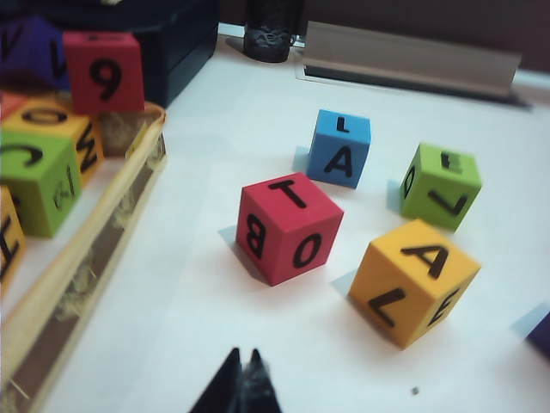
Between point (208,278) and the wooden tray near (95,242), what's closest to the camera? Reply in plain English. Looking at point (208,278) and the wooden tray near (95,242), the camera sits closer to the wooden tray near (95,242).
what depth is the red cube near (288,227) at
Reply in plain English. Looking through the camera, the red cube near (288,227) is about 24 cm away.
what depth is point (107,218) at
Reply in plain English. The distance between the lens and point (107,218) is 23 cm.
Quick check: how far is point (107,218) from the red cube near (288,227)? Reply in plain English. The direct distance between point (107,218) and the red cube near (288,227) works out to 11 cm.
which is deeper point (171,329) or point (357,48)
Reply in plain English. Between point (171,329) and point (357,48), the one lying at greater depth is point (357,48).
